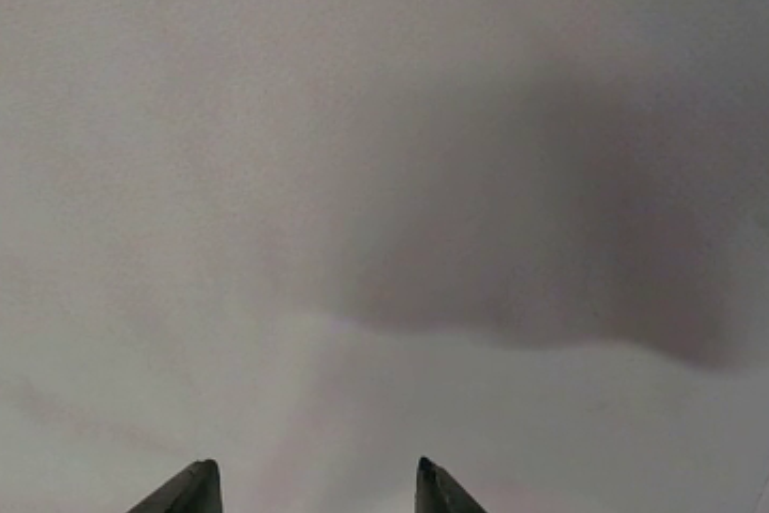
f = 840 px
Relative to the jaws, the side-to-side position of the pink t-shirt at (x=63, y=187) is 52 millimetres to the left.
The approach-axis offset between the TCP and the pink t-shirt at (x=63, y=187) is 57 millimetres.
